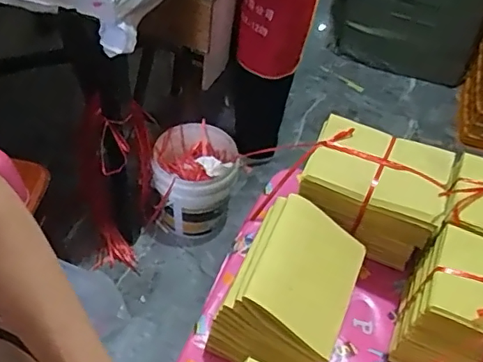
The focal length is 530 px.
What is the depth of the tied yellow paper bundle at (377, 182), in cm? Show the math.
Edges: (302, 171), (443, 215)
Actual span: about 19.3 cm
Apparent span = sqrt((443 - 302)^2 + (215 - 171)^2) = 148 px
Distance from the camera = focal length * actual span / apparent span = 530 * 19.3 / 148 = 69.1 cm
